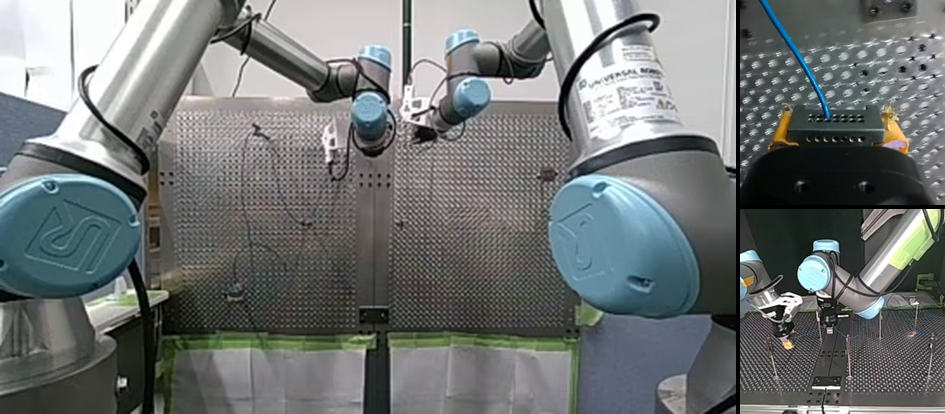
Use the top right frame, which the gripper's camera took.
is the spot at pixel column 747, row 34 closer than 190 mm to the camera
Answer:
no
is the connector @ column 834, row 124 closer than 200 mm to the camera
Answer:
yes
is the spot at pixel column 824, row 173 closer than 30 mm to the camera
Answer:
no
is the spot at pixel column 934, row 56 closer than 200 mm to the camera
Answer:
no
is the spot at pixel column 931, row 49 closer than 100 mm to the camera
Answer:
no
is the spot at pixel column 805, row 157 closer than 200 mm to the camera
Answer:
yes
